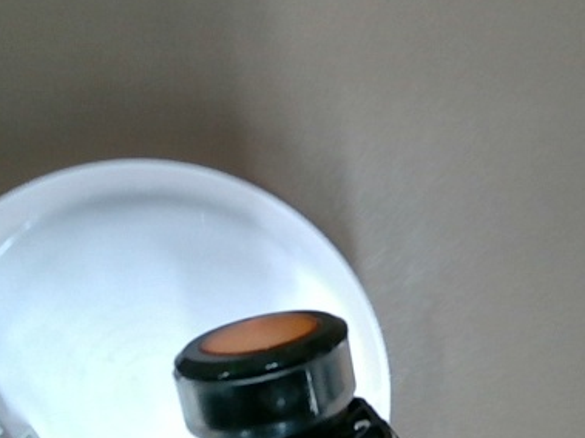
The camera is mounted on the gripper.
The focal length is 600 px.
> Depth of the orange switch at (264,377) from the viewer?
Roughly 0.113 m.
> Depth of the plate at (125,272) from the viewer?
Roughly 0.230 m.
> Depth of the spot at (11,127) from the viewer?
Roughly 0.234 m.
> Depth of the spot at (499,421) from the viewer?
Roughly 0.250 m.
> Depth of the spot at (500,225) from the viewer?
Roughly 0.242 m.
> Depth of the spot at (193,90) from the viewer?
Roughly 0.234 m.
